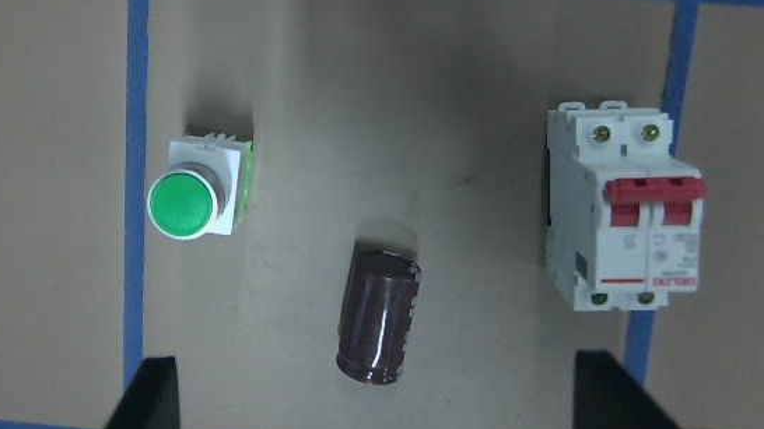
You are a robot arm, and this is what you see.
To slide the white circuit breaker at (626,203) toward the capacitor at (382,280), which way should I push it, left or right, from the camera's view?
left
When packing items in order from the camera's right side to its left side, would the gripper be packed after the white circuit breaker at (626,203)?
yes
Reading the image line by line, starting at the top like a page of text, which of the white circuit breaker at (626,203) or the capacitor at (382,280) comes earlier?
the white circuit breaker
